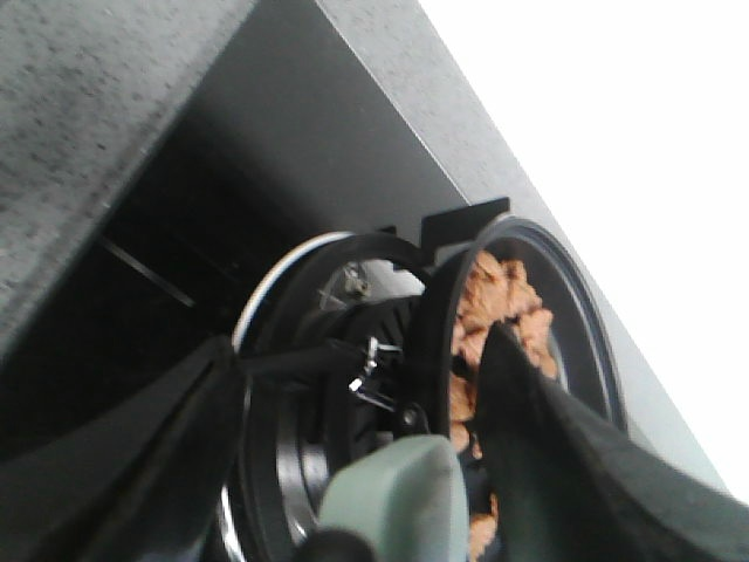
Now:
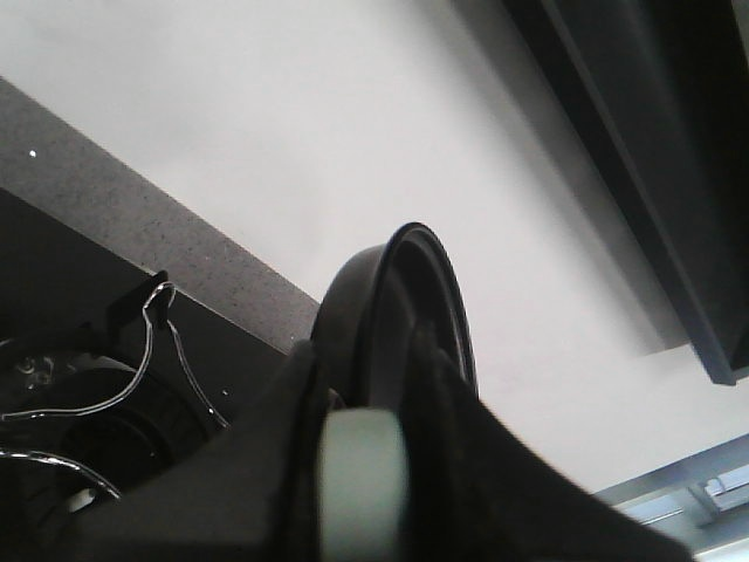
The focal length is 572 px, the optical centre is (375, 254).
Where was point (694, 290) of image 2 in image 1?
out of view
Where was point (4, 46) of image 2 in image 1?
out of view
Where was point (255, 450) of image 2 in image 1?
on the gripper
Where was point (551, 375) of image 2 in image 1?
out of view
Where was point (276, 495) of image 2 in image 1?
on the gripper
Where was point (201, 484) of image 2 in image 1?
on the gripper
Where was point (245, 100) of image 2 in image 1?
out of view
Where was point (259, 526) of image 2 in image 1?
on the gripper
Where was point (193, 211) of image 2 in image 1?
[498, 118]
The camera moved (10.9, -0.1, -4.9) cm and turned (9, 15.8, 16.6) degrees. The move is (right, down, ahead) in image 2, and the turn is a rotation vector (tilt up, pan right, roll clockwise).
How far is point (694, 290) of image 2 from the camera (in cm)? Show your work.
In image 1: out of view, so can't triangulate
Depth ≈ 62.2 cm
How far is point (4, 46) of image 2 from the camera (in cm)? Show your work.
In image 1: out of view, so can't triangulate
Depth ≈ 39.5 cm
